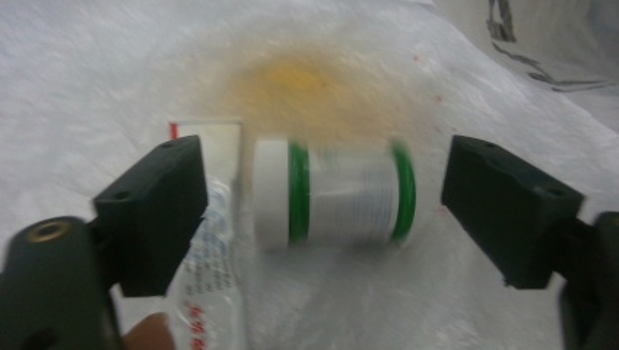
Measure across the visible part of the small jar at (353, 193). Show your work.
Actual size ~ 6.0 cm
Edges: (254, 193), (415, 193)
Size in pixels = 415 - 254 = 161 px
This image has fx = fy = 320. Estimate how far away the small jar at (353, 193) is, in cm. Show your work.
Distance from the camera = focal length * actual size / size in pixels = 320 * 6.0 / 161 = 11.9 cm
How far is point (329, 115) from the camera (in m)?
0.175
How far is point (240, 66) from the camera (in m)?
0.185
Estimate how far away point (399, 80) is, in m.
0.201
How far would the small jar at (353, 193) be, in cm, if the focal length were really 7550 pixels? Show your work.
Distance from the camera = focal length * actual size / size in pixels = 7550 * 6.0 / 161 = 281.4 cm
